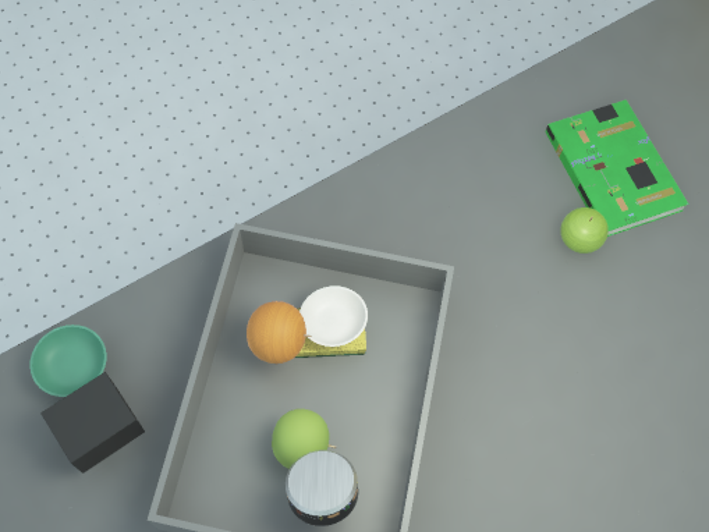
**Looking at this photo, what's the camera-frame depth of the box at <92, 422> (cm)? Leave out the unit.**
109.3

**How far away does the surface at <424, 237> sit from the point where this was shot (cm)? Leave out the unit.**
128.2

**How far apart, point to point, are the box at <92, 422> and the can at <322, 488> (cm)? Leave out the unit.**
30.0

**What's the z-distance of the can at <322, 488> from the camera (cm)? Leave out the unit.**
103.0

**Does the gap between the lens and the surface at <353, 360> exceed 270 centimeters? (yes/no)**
No.

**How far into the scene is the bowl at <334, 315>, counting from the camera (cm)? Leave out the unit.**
119.2

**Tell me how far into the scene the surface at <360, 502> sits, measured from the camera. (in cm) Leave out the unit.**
112.0

